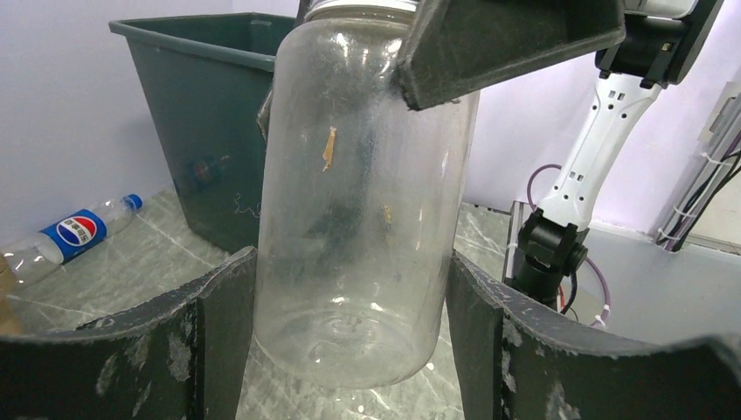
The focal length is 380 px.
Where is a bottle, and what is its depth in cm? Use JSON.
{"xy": [42, 251], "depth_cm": 57.0}
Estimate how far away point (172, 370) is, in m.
0.079
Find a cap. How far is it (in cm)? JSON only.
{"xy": [132, 200], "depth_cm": 70.2}
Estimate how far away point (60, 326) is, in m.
0.498
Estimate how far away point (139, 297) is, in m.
0.550
